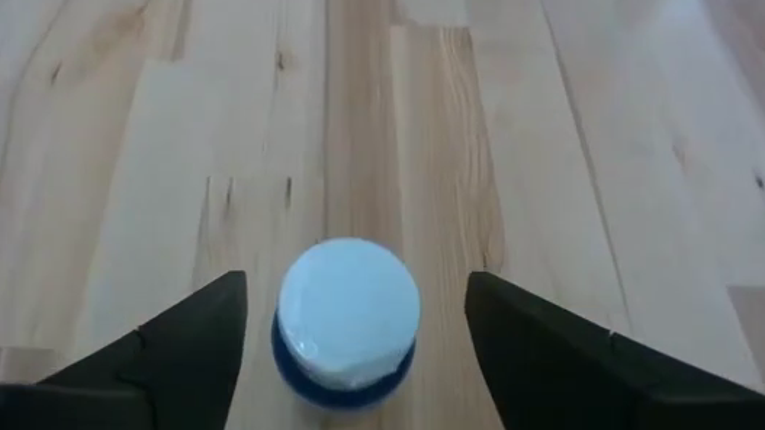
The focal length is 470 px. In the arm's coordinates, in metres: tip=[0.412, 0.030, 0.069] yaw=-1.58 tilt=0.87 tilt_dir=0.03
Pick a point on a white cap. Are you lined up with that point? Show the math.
White cap: at (347, 298)
Going straight down, the gripper lands at: (367, 289)
Error right in the image ≈ -0.005 m
Error up in the image ≈ -0.009 m
Image right, in the arm's axes = (cos(yaw), sin(yaw)) = (cos(-1.58), sin(-1.58)) = (-0.009, -1.000)
Image up, in the arm's axes = (-sin(yaw), cos(yaw)) = (1.000, -0.009)
Move = error right × image right + error up × image up = -0.005 × (-0.009, -1.000) + (-0.009) × (1.000, -0.009) = (-0.009, 0.005) m
Goal = tip + move = (0.412, 0.030) + (-0.009, 0.005) = (0.403, 0.035) m
Length of the move = √((-0.009)² + 0.005²) = 0.010 m
Lined up (within 0.02 m)? 0.010 < 0.02, so yes
